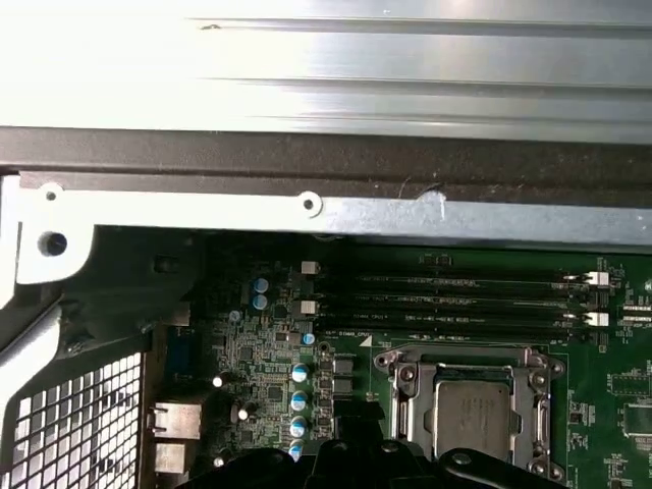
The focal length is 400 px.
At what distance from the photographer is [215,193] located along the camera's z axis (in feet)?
0.250

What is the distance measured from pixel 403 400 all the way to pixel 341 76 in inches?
7.43

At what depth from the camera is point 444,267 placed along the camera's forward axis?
22.1 centimetres

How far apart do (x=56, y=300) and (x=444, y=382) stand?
0.598 ft

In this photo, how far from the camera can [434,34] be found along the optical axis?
0.241m

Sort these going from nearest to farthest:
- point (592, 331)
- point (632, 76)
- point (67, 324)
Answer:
1. point (67, 324)
2. point (592, 331)
3. point (632, 76)

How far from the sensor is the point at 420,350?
0.219 m

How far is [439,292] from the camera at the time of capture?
0.219 meters

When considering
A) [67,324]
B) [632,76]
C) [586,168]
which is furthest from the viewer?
[632,76]

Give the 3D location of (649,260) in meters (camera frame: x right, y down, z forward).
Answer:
(0.178, 0.006, 0.220)

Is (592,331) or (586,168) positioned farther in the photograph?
(592,331)

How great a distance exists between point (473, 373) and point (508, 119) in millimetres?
149

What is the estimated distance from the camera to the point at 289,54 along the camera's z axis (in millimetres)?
239

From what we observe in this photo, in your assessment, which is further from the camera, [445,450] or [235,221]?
[445,450]

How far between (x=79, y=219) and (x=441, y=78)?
22.4 cm

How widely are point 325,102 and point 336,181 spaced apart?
181 millimetres

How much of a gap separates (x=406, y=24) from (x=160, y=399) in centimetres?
24.9

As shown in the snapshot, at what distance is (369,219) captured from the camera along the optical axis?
7.6 centimetres

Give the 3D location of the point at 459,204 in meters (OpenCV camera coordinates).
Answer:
(0.025, -0.009, 0.075)

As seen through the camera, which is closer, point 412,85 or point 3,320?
point 3,320

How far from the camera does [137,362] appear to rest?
0.184m

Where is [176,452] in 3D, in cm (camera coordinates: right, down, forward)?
(-7.2, 9.8, 19.3)

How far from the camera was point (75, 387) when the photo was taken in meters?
0.140
